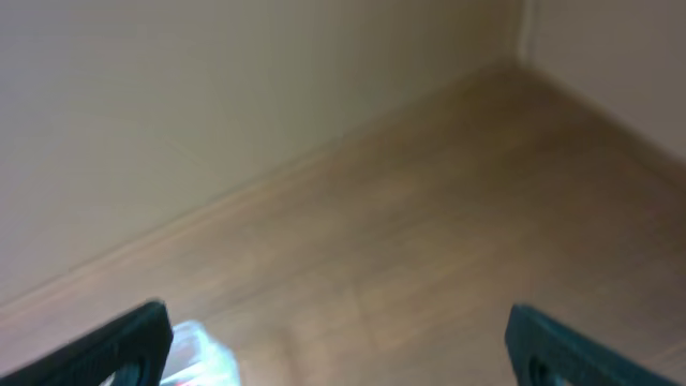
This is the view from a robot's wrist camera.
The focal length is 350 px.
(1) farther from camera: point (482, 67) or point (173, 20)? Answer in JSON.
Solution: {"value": "point (482, 67)"}
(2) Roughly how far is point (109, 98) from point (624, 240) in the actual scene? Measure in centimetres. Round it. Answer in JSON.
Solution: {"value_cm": 70}
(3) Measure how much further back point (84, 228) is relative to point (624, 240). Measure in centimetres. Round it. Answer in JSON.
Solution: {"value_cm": 17}
